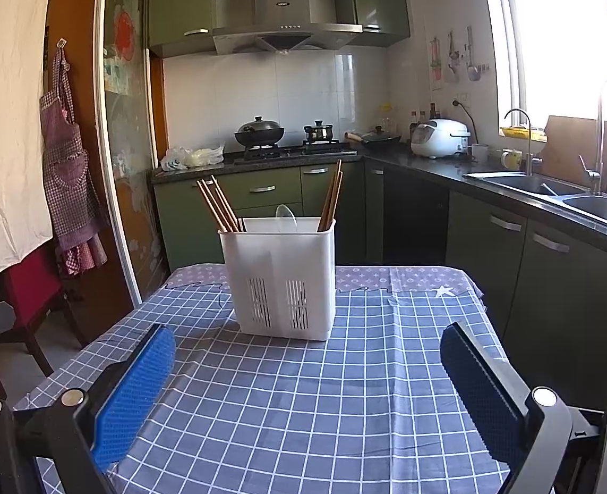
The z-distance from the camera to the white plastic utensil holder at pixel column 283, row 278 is 408 millimeters.
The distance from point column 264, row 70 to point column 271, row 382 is 2284 millimeters.
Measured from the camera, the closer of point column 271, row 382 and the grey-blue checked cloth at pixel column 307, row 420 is the grey-blue checked cloth at pixel column 307, row 420.
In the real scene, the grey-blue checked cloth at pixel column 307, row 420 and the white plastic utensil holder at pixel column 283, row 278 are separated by 175 millimeters, point to point.
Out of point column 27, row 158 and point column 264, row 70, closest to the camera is point column 27, row 158.
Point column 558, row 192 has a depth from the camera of 921 millimeters.
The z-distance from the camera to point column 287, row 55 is 2115 millimeters.
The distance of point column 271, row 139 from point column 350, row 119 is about 741 millimeters.
